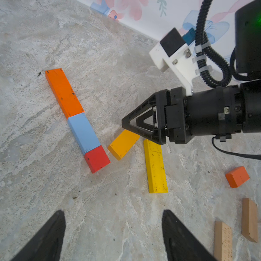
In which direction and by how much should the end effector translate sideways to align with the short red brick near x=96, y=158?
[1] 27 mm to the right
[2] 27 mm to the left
2
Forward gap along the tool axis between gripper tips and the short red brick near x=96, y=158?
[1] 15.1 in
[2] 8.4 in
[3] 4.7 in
3
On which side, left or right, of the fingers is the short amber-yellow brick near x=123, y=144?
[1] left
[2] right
2
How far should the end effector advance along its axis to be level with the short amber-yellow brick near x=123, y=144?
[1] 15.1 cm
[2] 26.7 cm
1
